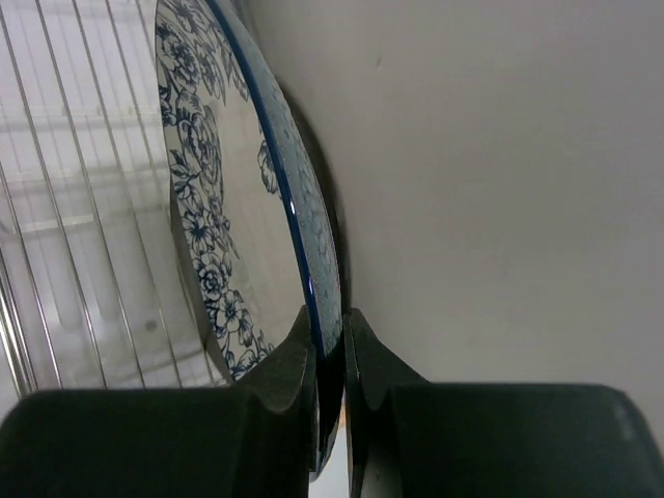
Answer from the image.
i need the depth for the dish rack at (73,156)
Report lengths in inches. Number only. 13.6
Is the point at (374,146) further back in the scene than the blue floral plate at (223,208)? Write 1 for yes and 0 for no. 1
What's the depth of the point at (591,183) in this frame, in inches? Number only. 10.6
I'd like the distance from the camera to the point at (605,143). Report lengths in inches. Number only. 10.1
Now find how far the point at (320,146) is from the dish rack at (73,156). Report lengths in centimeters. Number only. 24.7
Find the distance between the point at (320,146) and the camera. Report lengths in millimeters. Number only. 477
